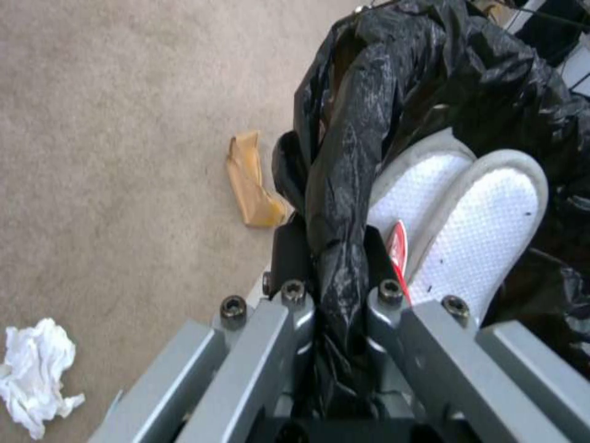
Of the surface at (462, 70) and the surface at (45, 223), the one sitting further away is the surface at (45, 223).
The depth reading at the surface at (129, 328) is 47.7cm.
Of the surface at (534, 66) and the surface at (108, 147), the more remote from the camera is the surface at (108, 147).
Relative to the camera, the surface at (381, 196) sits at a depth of 19.0cm.
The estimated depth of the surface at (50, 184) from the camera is 49.0cm.
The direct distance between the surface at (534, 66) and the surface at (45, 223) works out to 61.0cm.
